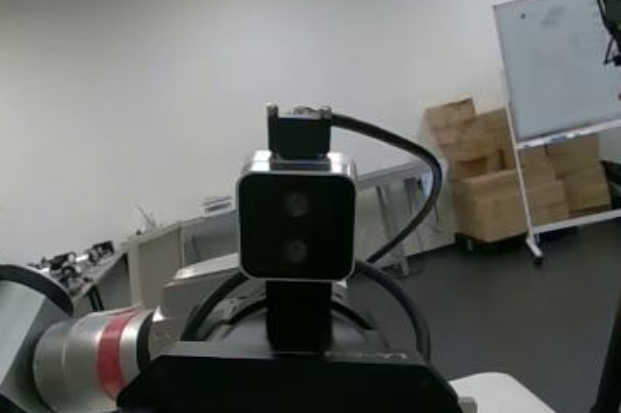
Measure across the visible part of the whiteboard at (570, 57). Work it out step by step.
True span ≈ 62.0 cm
Edge pixels: (505, 76), (607, 48)
Span in the image = √((607 - 505)² + (76 - 48)²) = 106 px
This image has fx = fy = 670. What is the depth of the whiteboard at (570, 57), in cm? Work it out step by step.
Depth = focal length × true span / span in the image = 670 × 62.0 / 106 = 391.9 cm
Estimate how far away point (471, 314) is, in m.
3.710
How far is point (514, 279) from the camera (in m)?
4.136
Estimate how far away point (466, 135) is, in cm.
463.9
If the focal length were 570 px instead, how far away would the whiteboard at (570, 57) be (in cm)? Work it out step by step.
Depth = focal length × true span / span in the image = 570 × 62.0 / 106 = 333.4 cm
